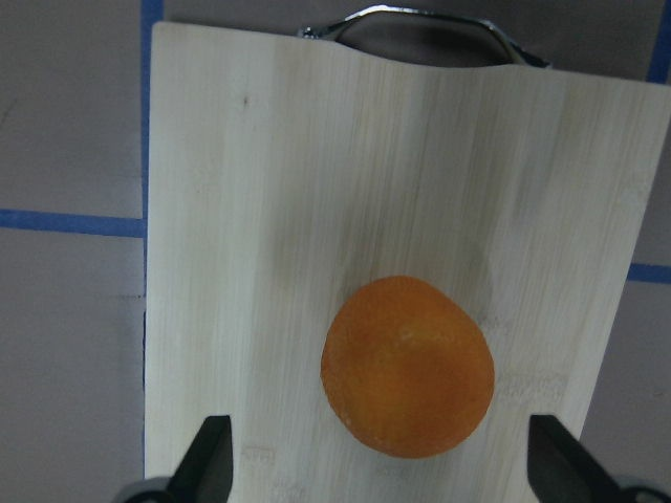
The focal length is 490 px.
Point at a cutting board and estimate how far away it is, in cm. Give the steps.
Location: (262, 210)
Opposite edges: (147, 255), (615, 314)
Apparent size = √((615 - 147)² + (314 - 255)²) = 472 px
Real size ≈ 24.3 cm
Distance = focal length · real size / apparent size = 490 · 24.3 / 472 = 25.2 cm
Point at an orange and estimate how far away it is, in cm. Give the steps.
Location: (406, 366)
Opposite edges: (342, 307), (470, 435)
Apparent size = √((470 - 342)² + (435 - 307)²) = 181 px
Real size ≈ 7.4 cm
Distance = focal length · real size / apparent size = 490 · 7.4 / 181 = 20.0 cm
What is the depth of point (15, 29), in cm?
22.2
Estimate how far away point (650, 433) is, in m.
0.283
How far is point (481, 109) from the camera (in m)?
0.226
